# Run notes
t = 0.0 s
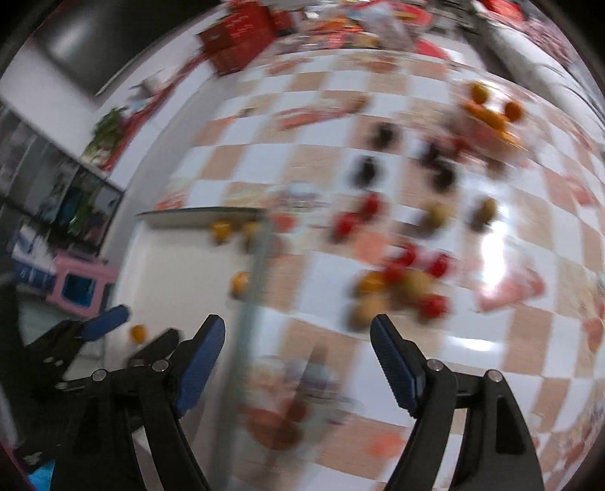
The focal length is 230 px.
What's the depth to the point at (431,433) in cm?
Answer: Roughly 4.2 centimetres.
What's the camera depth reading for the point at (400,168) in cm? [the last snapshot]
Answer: Depth: 21.3 centimetres.
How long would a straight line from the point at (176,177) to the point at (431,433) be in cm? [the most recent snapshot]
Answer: Best guess: 40.0 centimetres.
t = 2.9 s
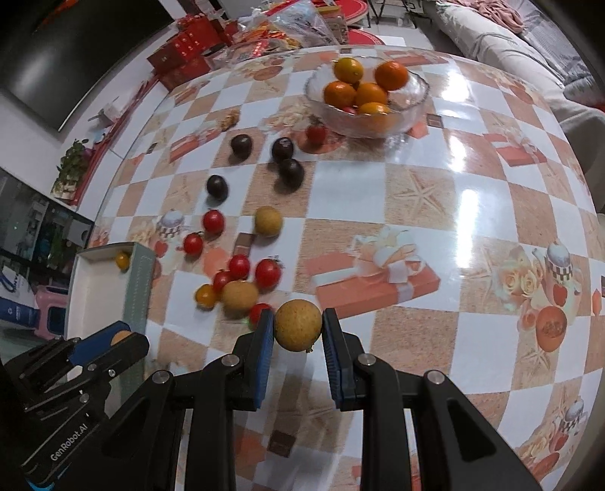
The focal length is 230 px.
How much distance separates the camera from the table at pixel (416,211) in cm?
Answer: It's 17.3 centimetres away.
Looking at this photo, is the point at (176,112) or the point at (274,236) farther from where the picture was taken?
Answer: It would be the point at (176,112).
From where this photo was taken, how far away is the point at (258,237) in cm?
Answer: The depth is 20.7 centimetres.
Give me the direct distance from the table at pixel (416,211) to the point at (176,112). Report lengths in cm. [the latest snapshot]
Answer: About 45.8 centimetres.
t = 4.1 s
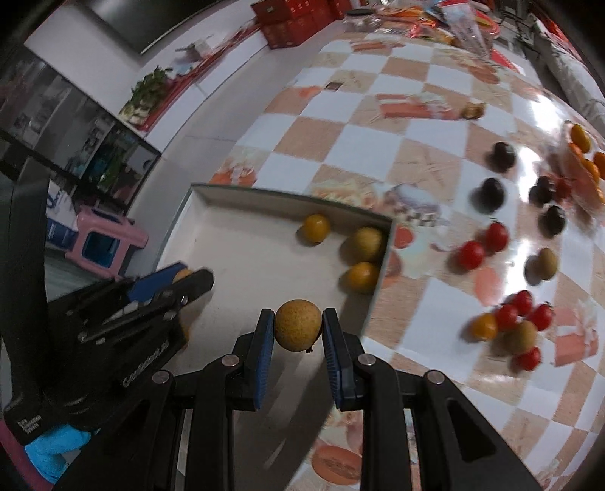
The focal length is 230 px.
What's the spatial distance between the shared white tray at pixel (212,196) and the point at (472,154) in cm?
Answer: Best guess: 28.2 centimetres.
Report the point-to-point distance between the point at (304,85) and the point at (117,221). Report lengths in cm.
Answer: Looks like 142.4 centimetres.
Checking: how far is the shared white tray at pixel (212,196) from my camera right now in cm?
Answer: Around 24.0 centimetres.
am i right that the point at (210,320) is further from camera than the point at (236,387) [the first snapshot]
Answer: no
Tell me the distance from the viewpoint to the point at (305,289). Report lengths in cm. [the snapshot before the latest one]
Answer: Looks like 18.1 centimetres.
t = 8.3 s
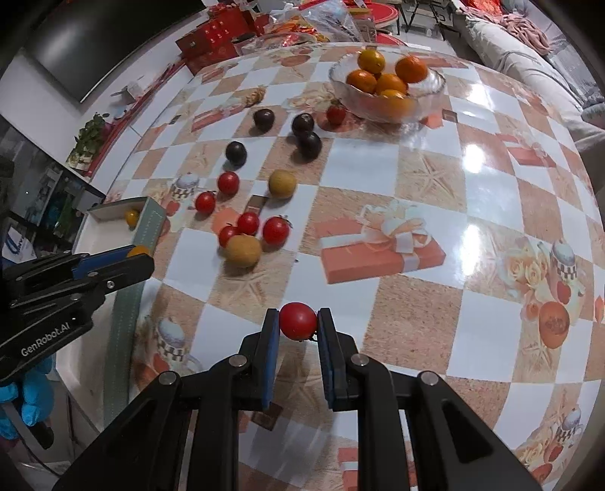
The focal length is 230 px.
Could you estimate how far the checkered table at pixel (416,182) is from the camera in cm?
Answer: Roughly 17.6 centimetres.
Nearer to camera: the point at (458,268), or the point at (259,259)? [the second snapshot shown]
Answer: The point at (458,268) is closer to the camera.
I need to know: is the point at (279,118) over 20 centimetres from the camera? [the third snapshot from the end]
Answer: yes
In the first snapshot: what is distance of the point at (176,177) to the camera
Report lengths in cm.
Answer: It's about 31.9 centimetres away.
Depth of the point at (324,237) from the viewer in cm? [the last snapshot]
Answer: Roughly 18.3 centimetres.
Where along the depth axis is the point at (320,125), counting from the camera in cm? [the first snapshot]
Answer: Looks like 26.4 centimetres.
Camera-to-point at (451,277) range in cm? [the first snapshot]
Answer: Roughly 16.7 centimetres.
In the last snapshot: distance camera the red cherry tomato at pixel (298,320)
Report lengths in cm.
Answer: It's roughly 11.0 centimetres from the lens.
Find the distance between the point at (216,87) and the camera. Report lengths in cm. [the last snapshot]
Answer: 33.8 centimetres.
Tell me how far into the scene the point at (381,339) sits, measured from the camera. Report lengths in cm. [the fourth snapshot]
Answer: The camera is 14.6 centimetres from the point at (381,339).
